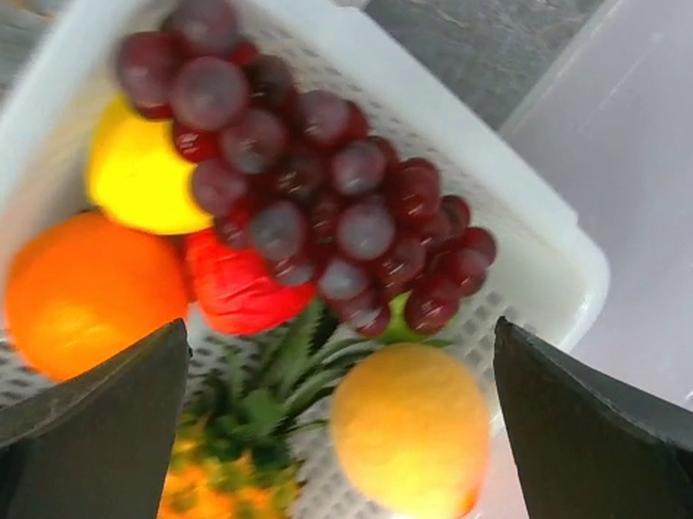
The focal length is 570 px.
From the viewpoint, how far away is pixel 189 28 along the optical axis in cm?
16.0

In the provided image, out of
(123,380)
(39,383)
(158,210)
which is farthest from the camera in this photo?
(39,383)

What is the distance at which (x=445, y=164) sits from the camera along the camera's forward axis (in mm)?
224

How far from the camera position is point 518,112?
34.2 cm

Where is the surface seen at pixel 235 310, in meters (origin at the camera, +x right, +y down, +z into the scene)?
(-0.048, 0.022, 0.248)

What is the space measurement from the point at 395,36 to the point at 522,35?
7.9cm

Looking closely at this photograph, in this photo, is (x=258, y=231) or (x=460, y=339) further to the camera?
(x=460, y=339)

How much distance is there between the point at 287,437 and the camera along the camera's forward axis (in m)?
0.309

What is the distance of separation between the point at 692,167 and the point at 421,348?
0.167 m

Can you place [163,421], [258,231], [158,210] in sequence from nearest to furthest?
1. [163,421]
2. [258,231]
3. [158,210]

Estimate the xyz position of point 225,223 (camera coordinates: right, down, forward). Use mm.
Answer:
(-42, -12, 195)

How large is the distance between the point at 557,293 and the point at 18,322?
0.245 meters

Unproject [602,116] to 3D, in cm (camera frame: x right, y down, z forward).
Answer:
(15.3, -8.6, 33.8)

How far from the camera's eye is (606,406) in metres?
0.091

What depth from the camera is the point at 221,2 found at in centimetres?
16.1

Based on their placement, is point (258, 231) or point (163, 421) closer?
point (163, 421)

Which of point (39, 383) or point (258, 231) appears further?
point (39, 383)

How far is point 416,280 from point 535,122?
0.576 feet

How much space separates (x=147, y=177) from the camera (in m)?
0.209

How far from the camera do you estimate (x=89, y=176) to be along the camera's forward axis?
8.66 inches

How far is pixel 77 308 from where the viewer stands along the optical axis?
0.719ft

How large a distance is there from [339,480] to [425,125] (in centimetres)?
23.0

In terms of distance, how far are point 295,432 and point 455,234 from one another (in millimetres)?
145
